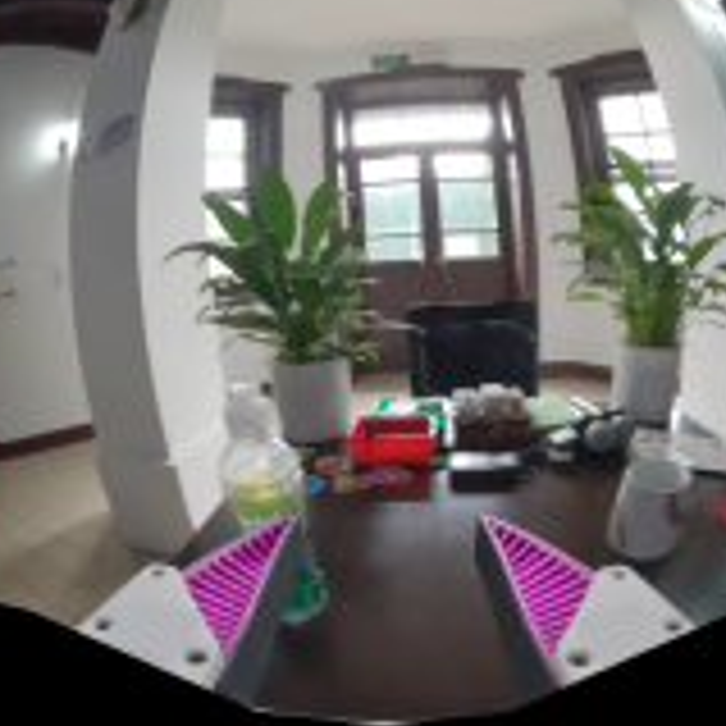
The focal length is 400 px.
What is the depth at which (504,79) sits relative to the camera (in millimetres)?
2839

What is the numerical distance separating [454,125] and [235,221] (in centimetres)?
360.4

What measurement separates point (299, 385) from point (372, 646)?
0.523 m

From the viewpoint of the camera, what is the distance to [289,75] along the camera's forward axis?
318.9 cm

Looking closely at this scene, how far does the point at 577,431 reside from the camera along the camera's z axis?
600 mm

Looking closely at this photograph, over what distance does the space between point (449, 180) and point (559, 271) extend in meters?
1.386

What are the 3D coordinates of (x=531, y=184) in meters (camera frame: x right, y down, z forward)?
(1.487, -1.598, 3.079)

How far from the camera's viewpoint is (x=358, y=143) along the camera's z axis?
11.940 feet

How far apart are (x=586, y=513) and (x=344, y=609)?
326 millimetres

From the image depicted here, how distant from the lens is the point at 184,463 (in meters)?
1.393

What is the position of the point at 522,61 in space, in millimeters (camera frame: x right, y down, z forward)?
(1474, -2899, 2743)

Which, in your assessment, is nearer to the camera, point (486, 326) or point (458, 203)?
point (486, 326)

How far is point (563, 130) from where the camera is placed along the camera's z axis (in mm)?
2862

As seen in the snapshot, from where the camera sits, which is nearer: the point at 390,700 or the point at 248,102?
the point at 390,700

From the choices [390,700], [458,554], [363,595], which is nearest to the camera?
[390,700]

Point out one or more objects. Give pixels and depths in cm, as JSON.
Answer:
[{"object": "glazed door", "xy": [436, 184], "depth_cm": 360.6}, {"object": "white cup", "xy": [646, 509], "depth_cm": 31.0}, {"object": "yellowish label", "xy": [267, 499], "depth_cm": 29.3}, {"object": "dark round table", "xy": [399, 577], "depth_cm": 38.1}]

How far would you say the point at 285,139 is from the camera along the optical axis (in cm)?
339.8

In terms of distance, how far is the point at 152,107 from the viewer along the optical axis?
3.530ft
